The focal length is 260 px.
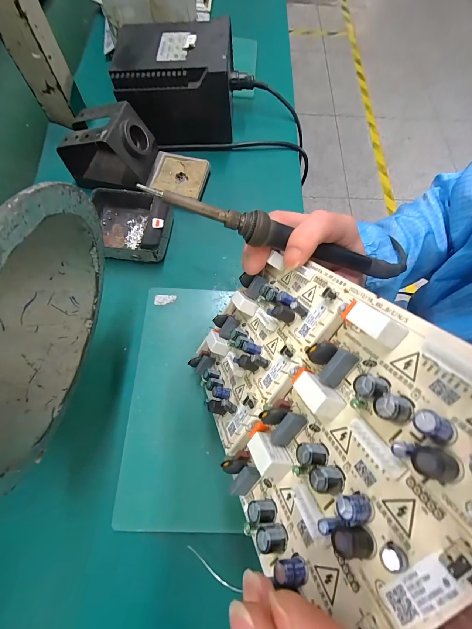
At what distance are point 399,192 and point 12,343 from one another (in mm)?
1564

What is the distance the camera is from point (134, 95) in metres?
0.319

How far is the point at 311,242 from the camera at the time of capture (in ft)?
0.557

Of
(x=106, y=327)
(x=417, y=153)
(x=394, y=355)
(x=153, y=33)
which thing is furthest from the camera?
(x=417, y=153)

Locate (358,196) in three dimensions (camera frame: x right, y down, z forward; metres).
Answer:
(0.588, -0.569, 1.265)

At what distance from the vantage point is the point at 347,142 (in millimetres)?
1436

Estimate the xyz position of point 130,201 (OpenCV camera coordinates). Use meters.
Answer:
(-0.128, -0.138, 0.320)

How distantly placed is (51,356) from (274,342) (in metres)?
0.183

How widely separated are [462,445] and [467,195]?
294mm

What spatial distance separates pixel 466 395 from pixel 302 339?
8.1cm

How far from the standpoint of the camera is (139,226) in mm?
322

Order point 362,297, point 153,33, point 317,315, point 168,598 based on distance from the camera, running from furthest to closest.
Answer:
point 168,598, point 153,33, point 317,315, point 362,297

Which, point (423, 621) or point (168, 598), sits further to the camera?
point (168, 598)

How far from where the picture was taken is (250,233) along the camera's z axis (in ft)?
0.577

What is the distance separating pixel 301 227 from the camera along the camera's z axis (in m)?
0.175

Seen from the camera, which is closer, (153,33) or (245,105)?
(153,33)

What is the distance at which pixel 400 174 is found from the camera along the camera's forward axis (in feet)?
4.365

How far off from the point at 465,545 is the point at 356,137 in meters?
1.839

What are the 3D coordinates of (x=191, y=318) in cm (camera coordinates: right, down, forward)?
(-4.7, 0.5, 28.0)

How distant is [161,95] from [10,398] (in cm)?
35.8

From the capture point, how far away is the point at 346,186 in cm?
127.9

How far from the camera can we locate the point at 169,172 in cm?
34.3
